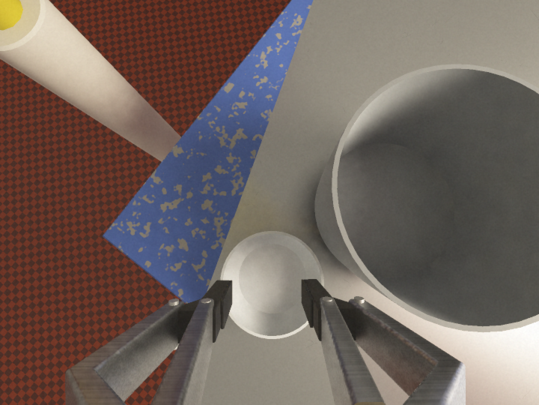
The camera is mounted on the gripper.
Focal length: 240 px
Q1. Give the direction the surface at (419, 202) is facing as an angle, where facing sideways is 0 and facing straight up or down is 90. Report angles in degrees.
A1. 90

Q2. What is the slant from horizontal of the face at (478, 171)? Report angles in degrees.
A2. 85

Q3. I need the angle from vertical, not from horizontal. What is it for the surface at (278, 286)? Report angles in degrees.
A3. 90

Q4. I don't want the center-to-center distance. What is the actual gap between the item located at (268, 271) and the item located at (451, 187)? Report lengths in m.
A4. 0.014

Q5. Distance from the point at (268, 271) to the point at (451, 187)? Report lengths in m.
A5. 0.203

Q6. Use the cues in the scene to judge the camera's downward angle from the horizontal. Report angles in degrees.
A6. 82

